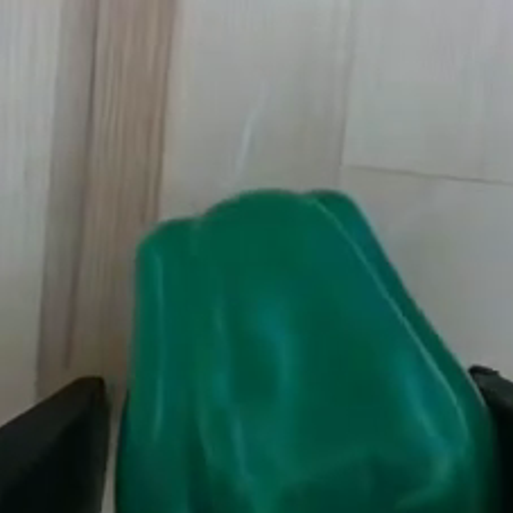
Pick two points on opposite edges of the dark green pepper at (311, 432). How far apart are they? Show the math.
True size ≈ 4.2 cm
Edge pixels: (123, 432), (491, 432)
Size in the image = 491 − 123 = 368 px
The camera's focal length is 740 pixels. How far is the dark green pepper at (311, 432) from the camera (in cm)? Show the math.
Depth = focal length × true size ÷ size in the image = 740 × 4.2 ÷ 368 = 8.4 cm
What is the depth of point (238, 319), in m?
0.085
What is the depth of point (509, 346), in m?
0.123
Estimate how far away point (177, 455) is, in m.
0.082
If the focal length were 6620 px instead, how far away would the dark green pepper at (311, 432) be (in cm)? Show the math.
Depth = focal length × true size ÷ size in the image = 6620 × 4.2 ÷ 368 = 75.6 cm
